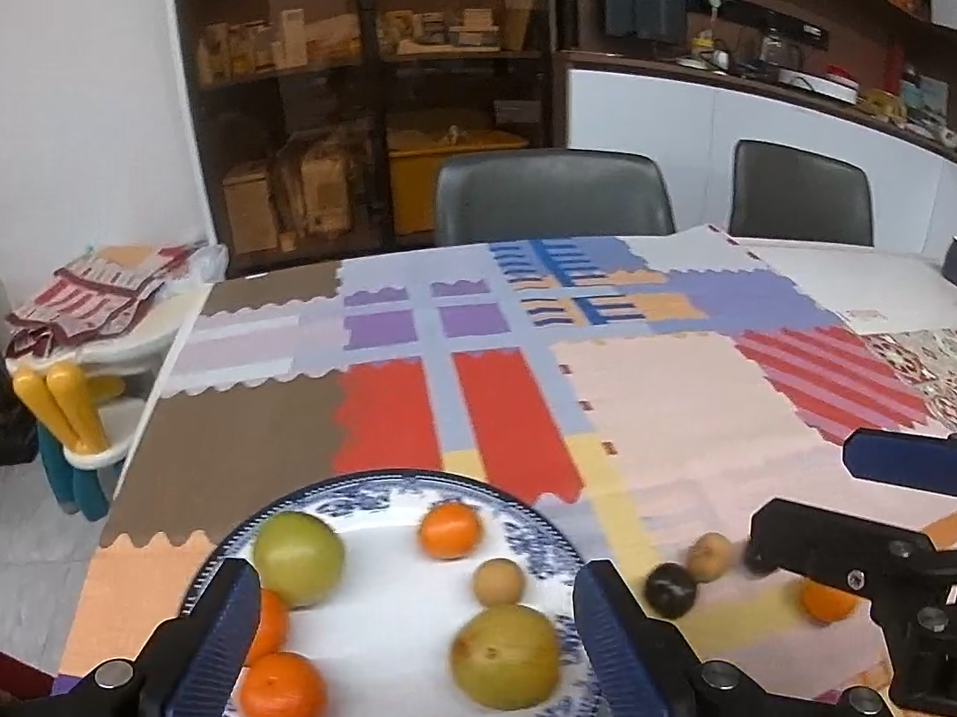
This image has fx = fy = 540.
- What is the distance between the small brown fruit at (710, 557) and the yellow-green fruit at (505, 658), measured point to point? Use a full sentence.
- A straight line from the small brown fruit at (710, 557) to the yellow-green fruit at (505, 658) would be 13.7 cm long.
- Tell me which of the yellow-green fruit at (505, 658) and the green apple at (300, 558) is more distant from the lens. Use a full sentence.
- From the camera's viewpoint, the farther of the yellow-green fruit at (505, 658) and the green apple at (300, 558) is the green apple.
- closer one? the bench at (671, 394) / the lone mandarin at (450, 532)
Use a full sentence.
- Weighing the bench at (671, 394) against the lone mandarin at (450, 532) for camera distance, the nearer is the lone mandarin.
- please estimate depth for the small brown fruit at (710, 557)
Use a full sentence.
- The small brown fruit at (710, 557) is at a depth of 25.6 cm.
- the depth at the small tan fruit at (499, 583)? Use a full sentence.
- The small tan fruit at (499, 583) lies at roughly 25.7 cm from the camera.
